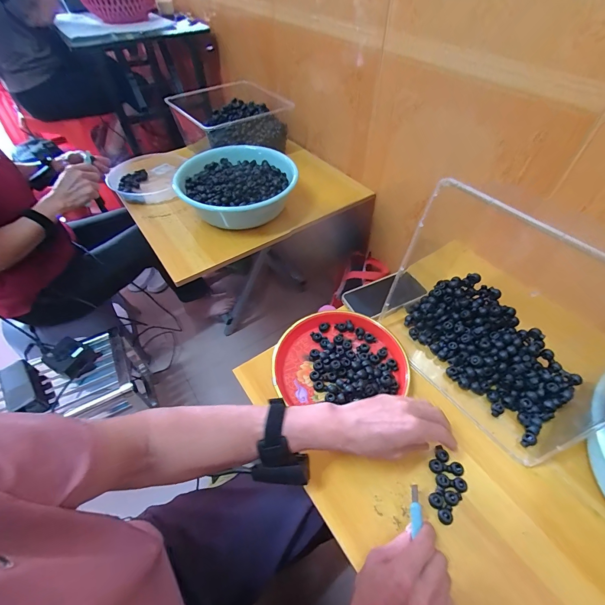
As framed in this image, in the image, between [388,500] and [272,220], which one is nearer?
[388,500]

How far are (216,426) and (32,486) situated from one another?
163 millimetres

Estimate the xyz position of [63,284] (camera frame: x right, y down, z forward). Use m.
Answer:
(-0.612, -0.046, 0.817)

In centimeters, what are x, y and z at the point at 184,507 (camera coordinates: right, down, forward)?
(-18.1, 31.4, 49.1)

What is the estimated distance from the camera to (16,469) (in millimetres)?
230

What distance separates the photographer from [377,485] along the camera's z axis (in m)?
0.441

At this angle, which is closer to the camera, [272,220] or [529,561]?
[529,561]

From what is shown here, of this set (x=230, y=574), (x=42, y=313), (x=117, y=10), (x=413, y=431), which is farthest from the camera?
(x=117, y=10)

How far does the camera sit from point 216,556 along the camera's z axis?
0.462 m

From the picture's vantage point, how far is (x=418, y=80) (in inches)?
26.00

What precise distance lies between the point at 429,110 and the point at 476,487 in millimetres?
698

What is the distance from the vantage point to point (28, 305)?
2.355 ft

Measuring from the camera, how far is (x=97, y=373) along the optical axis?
74.7 cm

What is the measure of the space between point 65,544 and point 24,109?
1696 mm

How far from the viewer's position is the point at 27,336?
32.03 inches

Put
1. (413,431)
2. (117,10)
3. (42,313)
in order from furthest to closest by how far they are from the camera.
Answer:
(117,10) → (42,313) → (413,431)

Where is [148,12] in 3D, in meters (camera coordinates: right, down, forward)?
(-0.567, -1.066, 1.177)

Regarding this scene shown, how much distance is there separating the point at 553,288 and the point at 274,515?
0.651m

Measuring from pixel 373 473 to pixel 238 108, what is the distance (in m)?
1.120

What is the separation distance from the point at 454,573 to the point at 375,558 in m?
0.109

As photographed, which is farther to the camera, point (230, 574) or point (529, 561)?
point (230, 574)

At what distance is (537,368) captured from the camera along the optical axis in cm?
49.8

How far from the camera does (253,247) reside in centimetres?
75.2
